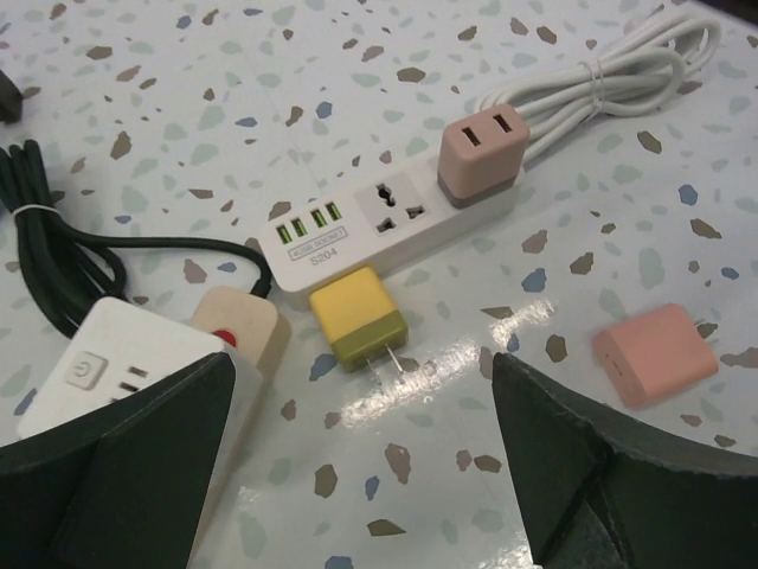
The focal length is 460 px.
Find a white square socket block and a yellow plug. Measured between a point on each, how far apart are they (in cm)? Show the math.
White square socket block: pixel (383, 222), depth ~ 26.2 cm
Yellow plug: pixel (364, 326), depth ~ 24.3 cm
Difference across the image ~ 5.8 cm
Depth difference = 26.2 - 24.3 = 1.9 cm
Straight-line distance = sqrt(difference across the image**2 + depth difference**2) = sqrt(5.8**2 + 1.9**2) = 6.1 cm
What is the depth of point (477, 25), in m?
0.362
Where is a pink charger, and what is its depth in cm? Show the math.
Pixel: (654, 355)
Edge pixels: (636, 316), (673, 392)
Size in the image = sqrt((673 - 636)**2 + (392 - 316)**2) = 85 px
Actual size ~ 4.1 cm
Depth = focal length * actual size / size in the image = 460 * 4.1 / 85 = 22.2 cm
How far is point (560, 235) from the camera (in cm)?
28.8
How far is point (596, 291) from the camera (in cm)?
27.3
